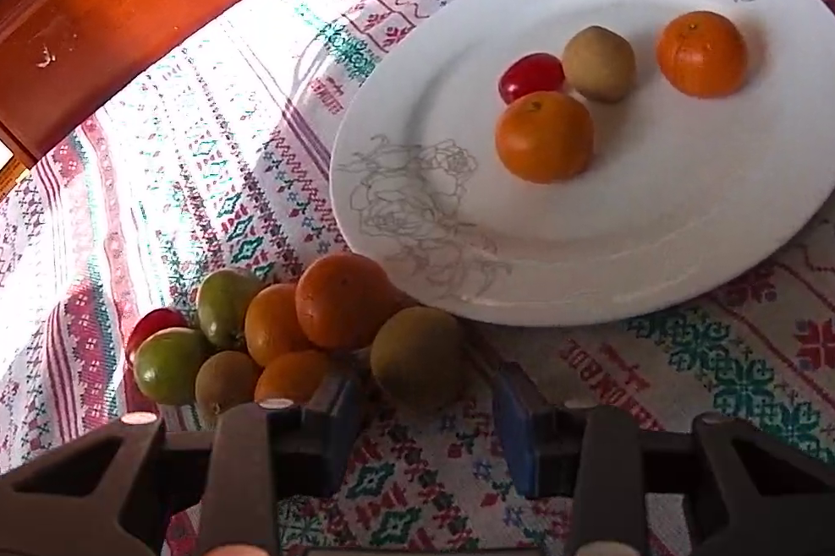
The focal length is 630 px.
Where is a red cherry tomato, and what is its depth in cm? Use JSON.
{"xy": [530, 73], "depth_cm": 22.7}
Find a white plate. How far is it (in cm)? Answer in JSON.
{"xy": [690, 192], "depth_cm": 18.1}
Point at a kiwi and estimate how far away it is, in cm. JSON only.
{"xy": [596, 58], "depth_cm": 20.9}
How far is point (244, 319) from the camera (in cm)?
20.0
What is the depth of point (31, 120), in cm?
39.3
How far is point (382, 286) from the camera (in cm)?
18.2
